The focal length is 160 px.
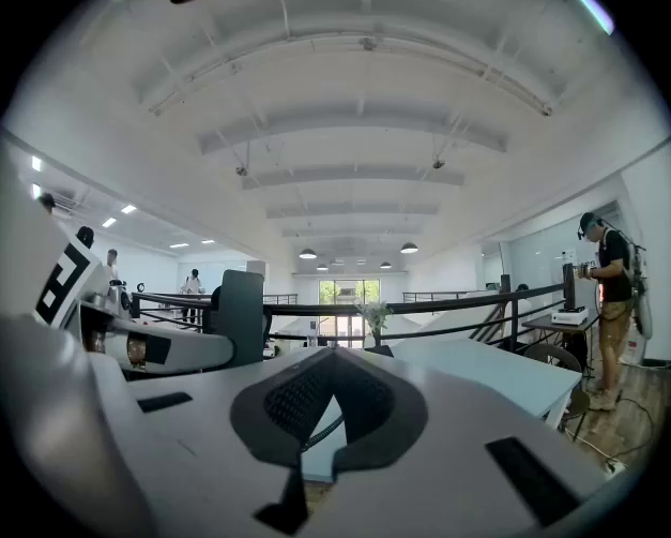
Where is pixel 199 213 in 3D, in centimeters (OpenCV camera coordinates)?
(-302.9, -121.6, 286.3)

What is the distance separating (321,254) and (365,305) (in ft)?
20.413

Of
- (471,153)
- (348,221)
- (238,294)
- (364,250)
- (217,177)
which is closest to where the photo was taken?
(238,294)

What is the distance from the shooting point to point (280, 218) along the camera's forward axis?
16.027 feet

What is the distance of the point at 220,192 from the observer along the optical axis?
3165 millimetres

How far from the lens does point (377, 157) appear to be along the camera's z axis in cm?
289.5

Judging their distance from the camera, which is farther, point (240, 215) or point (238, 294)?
point (240, 215)

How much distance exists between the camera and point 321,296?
269.29 inches

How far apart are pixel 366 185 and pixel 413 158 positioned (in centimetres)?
132.9

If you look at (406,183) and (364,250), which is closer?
(406,183)

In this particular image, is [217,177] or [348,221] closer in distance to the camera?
[217,177]

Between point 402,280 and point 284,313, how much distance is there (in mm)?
6556

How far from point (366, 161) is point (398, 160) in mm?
692

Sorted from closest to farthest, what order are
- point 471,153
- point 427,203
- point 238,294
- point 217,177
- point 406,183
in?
point 238,294, point 471,153, point 217,177, point 406,183, point 427,203

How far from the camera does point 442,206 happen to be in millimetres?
4152

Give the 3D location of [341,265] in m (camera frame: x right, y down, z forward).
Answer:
(0.278, -0.164, 6.980)

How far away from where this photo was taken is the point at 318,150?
2756mm

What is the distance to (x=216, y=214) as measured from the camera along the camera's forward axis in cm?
331.3

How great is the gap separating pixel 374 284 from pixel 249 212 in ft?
17.642

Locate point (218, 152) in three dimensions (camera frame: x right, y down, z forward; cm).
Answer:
(-221.5, -218.4, 224.8)

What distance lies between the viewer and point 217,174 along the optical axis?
2.852 m

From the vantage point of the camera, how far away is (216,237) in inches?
141.03

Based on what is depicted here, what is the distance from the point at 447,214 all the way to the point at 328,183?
3534 millimetres
